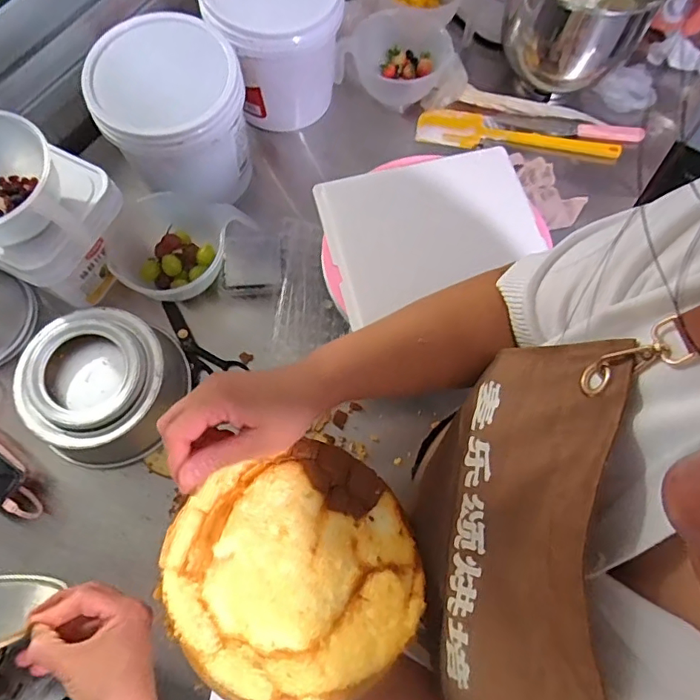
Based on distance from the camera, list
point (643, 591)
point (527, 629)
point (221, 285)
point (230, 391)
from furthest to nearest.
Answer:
point (221, 285)
point (230, 391)
point (527, 629)
point (643, 591)

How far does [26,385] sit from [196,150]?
357 mm

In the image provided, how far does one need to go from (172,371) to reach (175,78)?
1.214ft

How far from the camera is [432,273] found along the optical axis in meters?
0.641

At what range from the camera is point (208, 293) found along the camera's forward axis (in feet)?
2.509

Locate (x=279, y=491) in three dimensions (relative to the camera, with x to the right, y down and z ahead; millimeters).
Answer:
(-56, 112, 409)

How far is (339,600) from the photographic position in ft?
1.232

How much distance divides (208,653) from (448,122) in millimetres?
817

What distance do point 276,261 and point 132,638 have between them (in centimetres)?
50.6

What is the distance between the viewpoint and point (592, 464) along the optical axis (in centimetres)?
28.6

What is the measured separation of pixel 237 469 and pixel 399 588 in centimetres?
15.3

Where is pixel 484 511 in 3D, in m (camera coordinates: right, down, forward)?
(0.093, 0.112, 0.358)

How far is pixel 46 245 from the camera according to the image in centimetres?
63.7

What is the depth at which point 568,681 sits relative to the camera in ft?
0.885

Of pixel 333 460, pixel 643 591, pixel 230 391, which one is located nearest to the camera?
pixel 643 591

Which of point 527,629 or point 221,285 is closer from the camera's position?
point 527,629

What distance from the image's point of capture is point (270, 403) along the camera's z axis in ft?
1.251

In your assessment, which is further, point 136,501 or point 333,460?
point 136,501

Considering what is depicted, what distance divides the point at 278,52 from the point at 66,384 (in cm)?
52.9

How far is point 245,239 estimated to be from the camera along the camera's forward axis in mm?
753

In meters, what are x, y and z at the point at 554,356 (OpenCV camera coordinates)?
(0.134, 0.004, 0.338)

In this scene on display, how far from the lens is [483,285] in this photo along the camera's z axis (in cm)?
44.7

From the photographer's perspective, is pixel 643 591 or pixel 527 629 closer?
pixel 643 591
